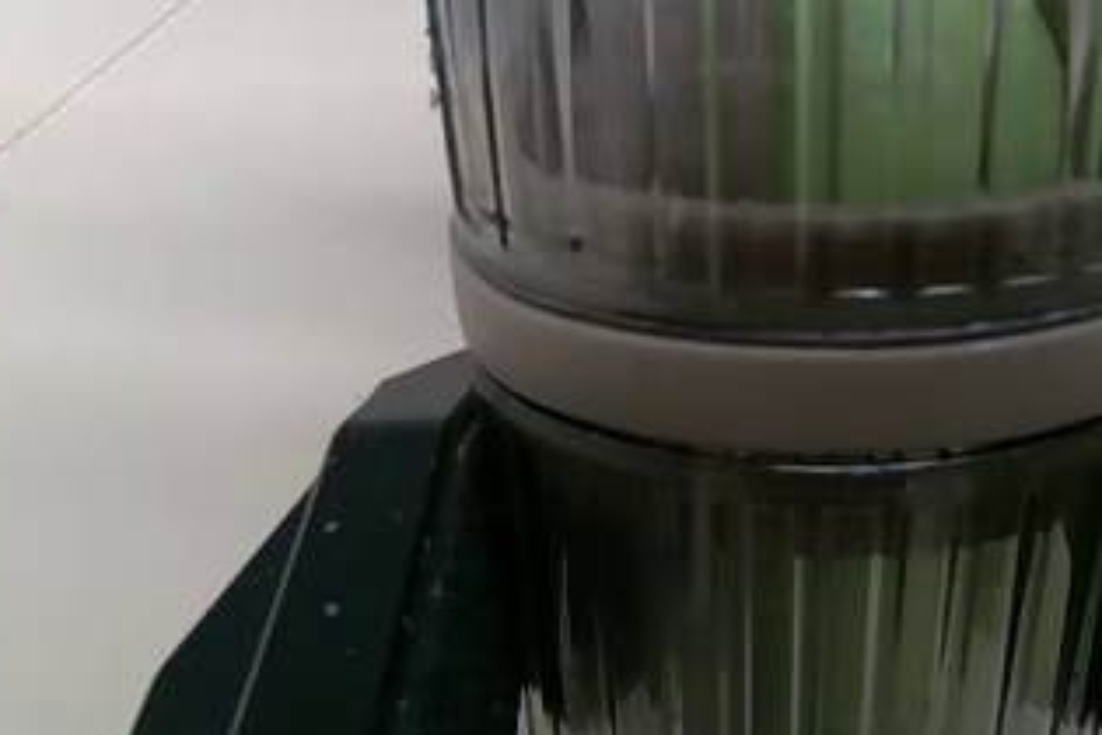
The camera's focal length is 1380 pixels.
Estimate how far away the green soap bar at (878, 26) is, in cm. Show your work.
Physical size ≈ 1.2 cm
Edges: (778, 30), (1044, 20)
Apparent size = √((1044 - 778)² + (30 - 20)²) = 266 px
Depth = focal length × physical size / apparent size = 1380 × 1.2 / 266 = 6.2 cm
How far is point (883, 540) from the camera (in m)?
0.069
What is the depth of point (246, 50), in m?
0.273
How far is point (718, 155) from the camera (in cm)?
6.3
